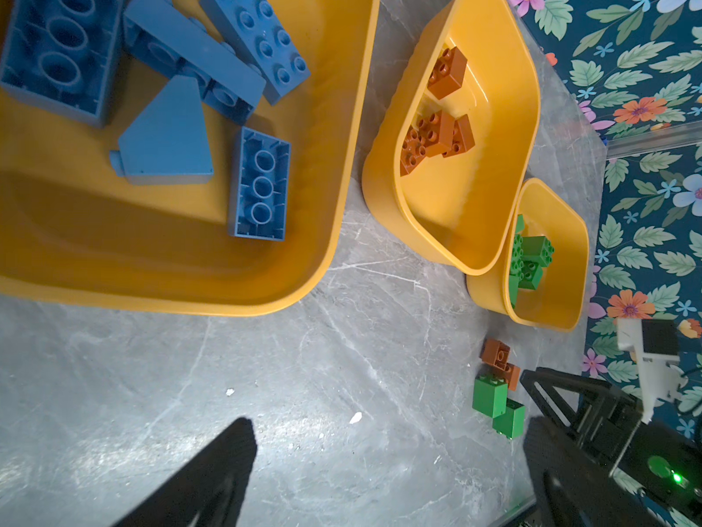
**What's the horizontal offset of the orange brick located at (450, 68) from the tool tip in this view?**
Right by 0.059 m

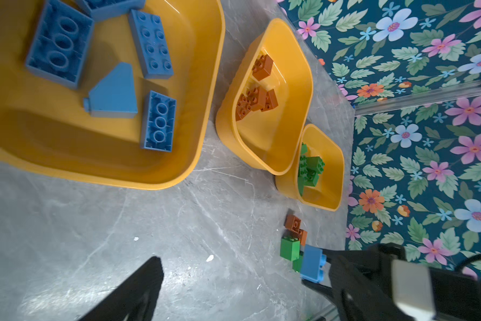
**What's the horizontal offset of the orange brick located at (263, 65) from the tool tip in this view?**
Right by 0.031 m

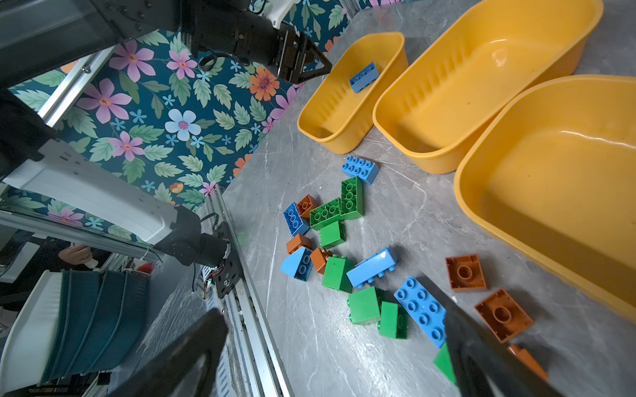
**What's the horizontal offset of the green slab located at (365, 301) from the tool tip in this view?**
Right by 0.043 m

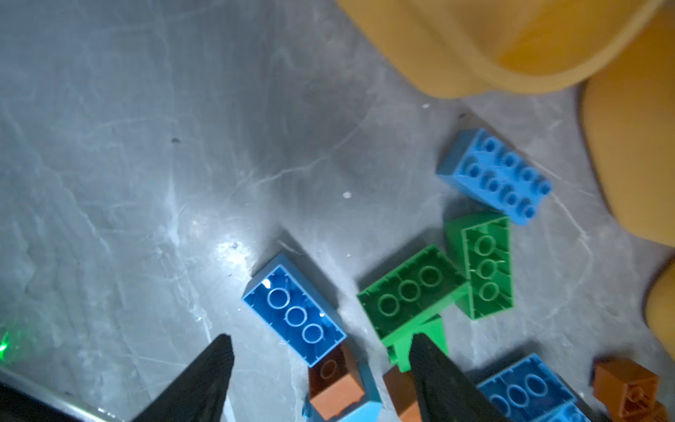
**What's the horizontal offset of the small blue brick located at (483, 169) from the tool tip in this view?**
Right by 0.100 m

